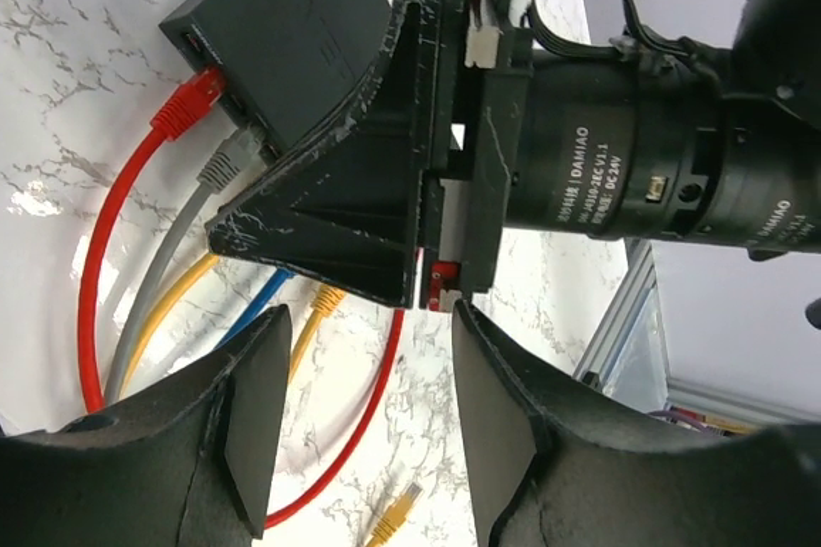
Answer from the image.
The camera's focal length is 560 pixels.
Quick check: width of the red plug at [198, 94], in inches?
Approximately 0.6in.
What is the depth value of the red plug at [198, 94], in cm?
Close to 22.0cm.
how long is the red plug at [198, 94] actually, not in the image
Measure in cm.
That's around 3.4cm.
